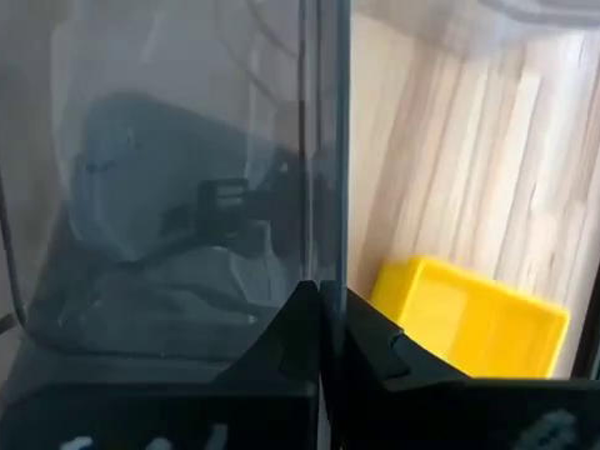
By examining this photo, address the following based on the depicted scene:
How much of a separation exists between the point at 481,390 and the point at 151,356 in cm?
27.3

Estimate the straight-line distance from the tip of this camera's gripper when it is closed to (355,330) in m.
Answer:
0.033

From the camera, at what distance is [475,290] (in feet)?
1.204

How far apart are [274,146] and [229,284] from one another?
3.89 inches

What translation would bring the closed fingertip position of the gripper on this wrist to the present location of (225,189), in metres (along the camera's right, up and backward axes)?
(-0.057, 0.043, -0.164)

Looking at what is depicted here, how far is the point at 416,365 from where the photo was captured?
0.064 metres

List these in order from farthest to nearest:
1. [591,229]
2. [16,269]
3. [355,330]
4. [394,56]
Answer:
1. [591,229]
2. [394,56]
3. [16,269]
4. [355,330]

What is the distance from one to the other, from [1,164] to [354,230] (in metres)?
0.264

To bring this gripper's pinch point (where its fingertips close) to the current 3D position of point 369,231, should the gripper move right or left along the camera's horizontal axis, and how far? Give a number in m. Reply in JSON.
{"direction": "right", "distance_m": 0.053}

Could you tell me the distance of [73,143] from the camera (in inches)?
10.48

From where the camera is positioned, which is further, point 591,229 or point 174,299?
point 591,229

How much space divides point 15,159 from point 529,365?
0.439 m

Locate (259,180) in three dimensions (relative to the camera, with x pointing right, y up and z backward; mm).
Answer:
(-28, 30, -276)

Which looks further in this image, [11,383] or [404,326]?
[404,326]

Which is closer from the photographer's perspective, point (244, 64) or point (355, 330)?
point (355, 330)

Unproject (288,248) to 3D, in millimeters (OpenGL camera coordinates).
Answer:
(-8, -16, -278)

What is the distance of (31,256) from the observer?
268mm

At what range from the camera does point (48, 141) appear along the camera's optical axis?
265 mm

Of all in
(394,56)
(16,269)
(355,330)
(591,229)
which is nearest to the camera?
(355,330)

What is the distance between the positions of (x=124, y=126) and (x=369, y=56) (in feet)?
0.674

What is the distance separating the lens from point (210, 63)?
27.3 cm

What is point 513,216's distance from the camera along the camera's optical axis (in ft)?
1.317

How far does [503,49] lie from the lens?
384mm

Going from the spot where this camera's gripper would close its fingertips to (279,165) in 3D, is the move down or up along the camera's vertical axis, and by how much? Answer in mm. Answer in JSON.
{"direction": "up", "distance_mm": 60}

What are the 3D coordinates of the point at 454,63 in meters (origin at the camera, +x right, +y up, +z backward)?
(0.138, 0.146, -0.369)

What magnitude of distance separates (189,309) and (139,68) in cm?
16.6

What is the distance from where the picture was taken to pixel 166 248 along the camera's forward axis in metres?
0.271
